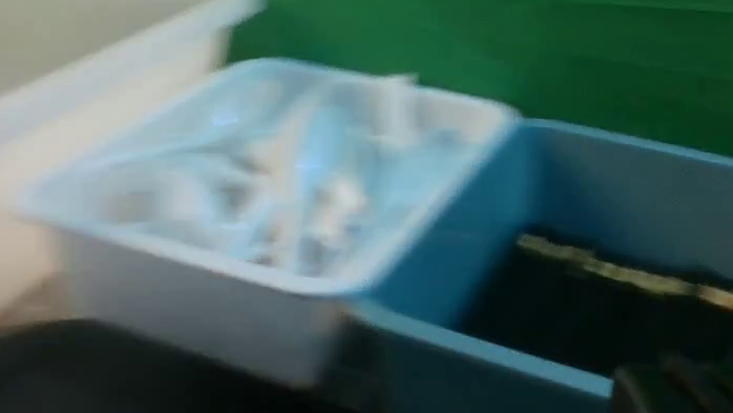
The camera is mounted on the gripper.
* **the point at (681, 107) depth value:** 653 mm
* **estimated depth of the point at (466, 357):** 428 mm
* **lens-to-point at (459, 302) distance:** 606 mm
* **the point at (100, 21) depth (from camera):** 773 mm
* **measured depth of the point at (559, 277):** 643 mm
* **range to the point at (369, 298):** 477 mm
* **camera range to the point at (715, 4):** 618 mm
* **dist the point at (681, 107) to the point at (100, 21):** 455 mm
